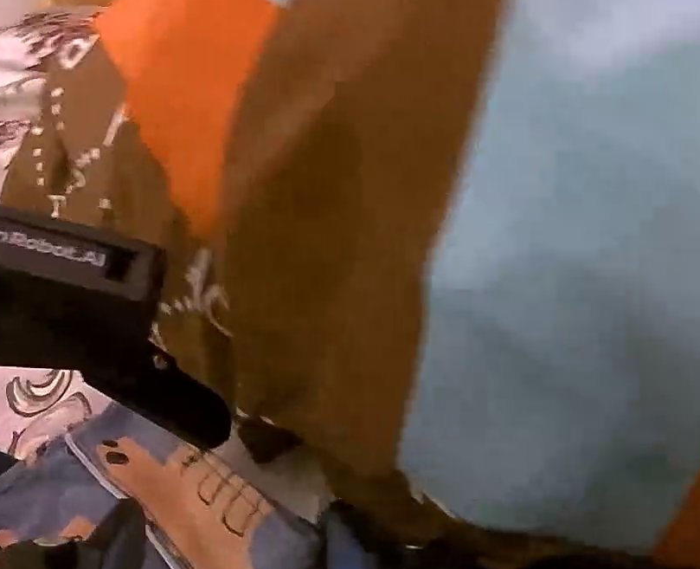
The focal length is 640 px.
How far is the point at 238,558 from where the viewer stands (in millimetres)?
165

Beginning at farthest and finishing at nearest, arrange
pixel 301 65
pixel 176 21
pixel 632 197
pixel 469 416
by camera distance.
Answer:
pixel 176 21, pixel 301 65, pixel 469 416, pixel 632 197

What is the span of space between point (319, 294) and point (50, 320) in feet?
0.214

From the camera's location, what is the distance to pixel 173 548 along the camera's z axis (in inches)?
6.63

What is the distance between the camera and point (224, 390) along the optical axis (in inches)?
7.42

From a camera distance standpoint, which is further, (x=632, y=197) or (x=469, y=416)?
(x=469, y=416)

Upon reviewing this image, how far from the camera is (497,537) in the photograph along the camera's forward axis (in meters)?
0.109

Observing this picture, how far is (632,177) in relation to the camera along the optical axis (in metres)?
0.066

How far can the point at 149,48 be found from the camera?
21.9 centimetres

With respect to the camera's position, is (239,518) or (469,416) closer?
(469,416)

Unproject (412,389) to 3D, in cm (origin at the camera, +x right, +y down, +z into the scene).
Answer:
(1.0, 1.7, 10.6)

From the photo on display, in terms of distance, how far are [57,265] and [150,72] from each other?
4.11 inches

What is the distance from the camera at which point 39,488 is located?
0.656 feet

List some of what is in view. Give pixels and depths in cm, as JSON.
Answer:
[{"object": "pants", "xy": [190, 543], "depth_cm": 16.9}]

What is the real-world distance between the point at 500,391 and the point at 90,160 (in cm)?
22.1

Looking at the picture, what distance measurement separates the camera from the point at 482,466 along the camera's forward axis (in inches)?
3.88

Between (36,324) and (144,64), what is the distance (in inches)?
4.80

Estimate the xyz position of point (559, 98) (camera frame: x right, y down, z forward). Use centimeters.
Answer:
(2.5, -2.2, 7.1)
